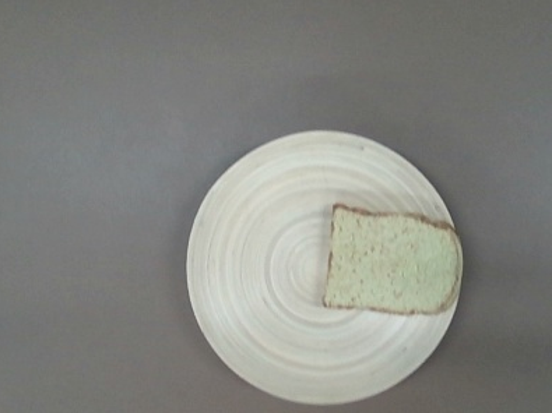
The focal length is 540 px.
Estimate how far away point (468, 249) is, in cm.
62.1
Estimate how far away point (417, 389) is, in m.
0.65
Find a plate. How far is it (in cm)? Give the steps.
Pixel: (260, 233)
Edges: (313, 131), (327, 404)
Apparent size = sqrt((327 - 313)**2 + (404 - 131)**2) = 273 px
Actual size ~ 30.7 cm
Depth = focal length * actual size / apparent size = 540 * 30.7 / 273 = 60.7 cm
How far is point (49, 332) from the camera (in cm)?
67.4
